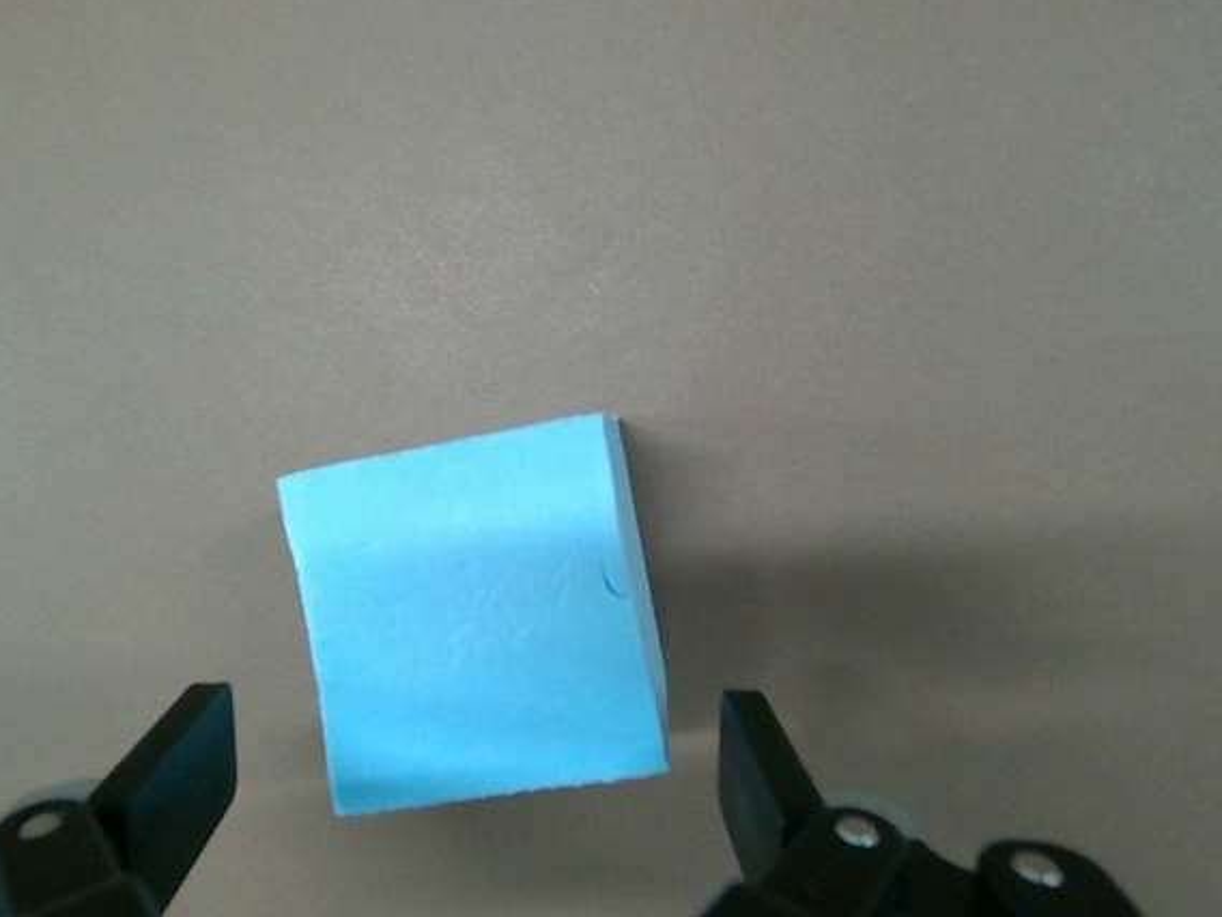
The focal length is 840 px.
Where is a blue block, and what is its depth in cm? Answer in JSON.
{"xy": [474, 582], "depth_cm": 13.6}
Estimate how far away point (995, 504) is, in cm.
18.8
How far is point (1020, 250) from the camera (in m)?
0.189
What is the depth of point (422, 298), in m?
0.206
